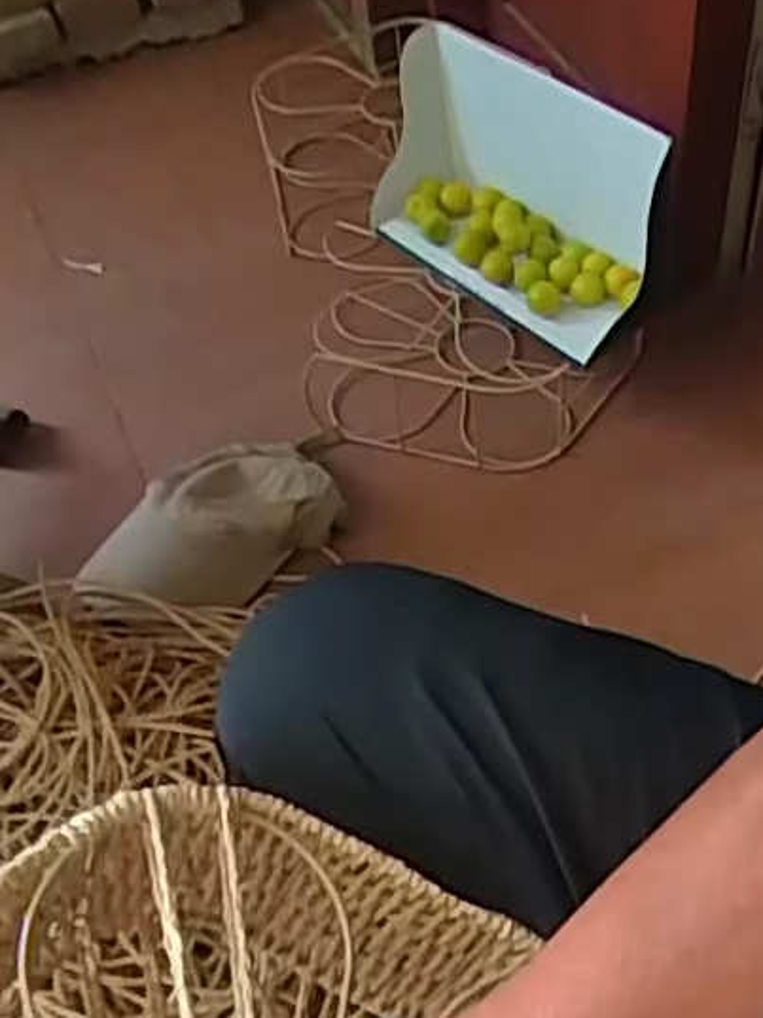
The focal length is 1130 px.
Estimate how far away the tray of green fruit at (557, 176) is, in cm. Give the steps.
Edge pixels: (401, 130), (648, 258)
Real span ≈ 26.0 cm
Span in pixels = √((648 − 401)² + (258 − 130)²) = 278 px
Depth = focal length × real span / span in pixels = 1130 × 26.0 / 278 = 105.7 cm
